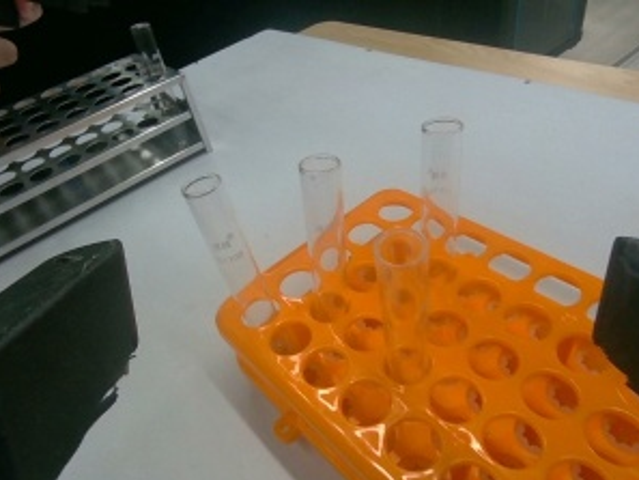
(1) For the metal rack at <48, 143> to be deleted by the crop, which half of the frame should be trimmed off, left or right?
A) left
B) right
Solution: A
(2) If you cut the photo in half but wanted to keep the part of the orange rack at <523, 435>, which half would you throw away, right or left?
A) left
B) right
Solution: A
(3) With pixel columns counted from the left edge, is the centre column minus the orange rack at <523, 435>'s column positive or negative?
A) negative
B) positive
Solution: A
(4) To move the metal rack at <48, 143> farther from the frame's centre, would a right or left pan of the camera help?
A) right
B) left
Solution: A
